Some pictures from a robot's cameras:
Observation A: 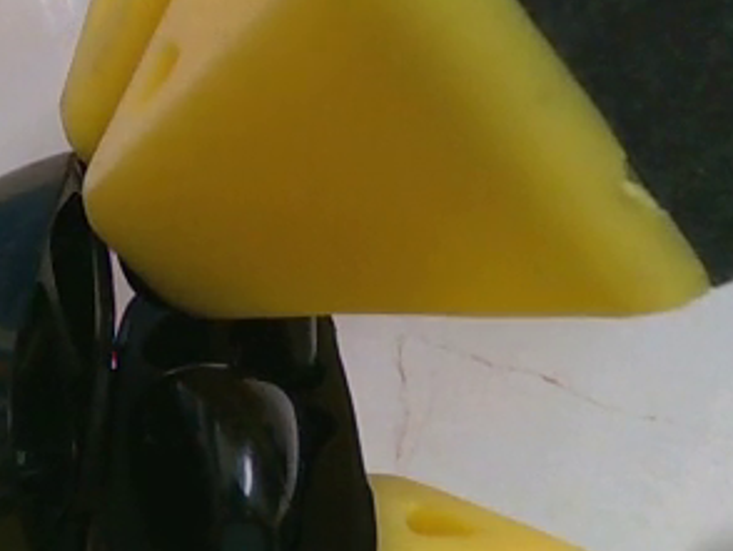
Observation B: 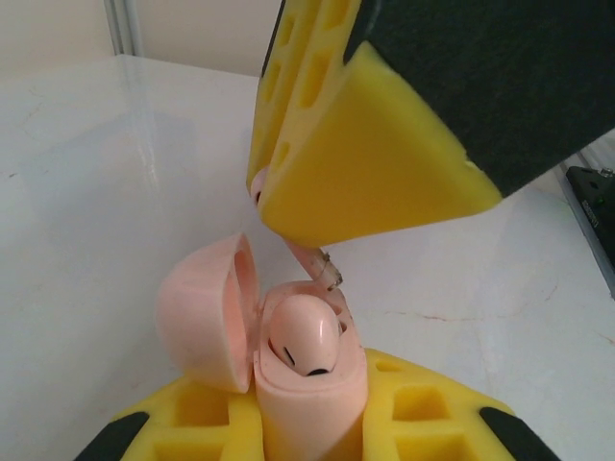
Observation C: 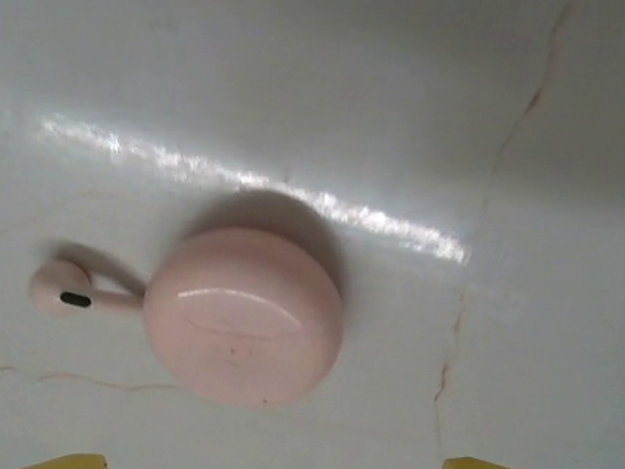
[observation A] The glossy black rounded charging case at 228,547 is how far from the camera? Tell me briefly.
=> It's roughly 70 millimetres from the lens.
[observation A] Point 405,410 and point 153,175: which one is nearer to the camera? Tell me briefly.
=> That would be point 153,175.
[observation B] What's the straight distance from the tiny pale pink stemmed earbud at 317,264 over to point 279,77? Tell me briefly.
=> About 44 millimetres, straight-line.
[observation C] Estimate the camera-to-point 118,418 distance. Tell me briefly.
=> Roughly 182 millimetres from the viewpoint.
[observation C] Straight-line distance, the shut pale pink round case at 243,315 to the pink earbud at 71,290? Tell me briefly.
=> About 50 millimetres, straight-line.
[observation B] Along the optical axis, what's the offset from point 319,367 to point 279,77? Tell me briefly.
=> Something like 25 millimetres.
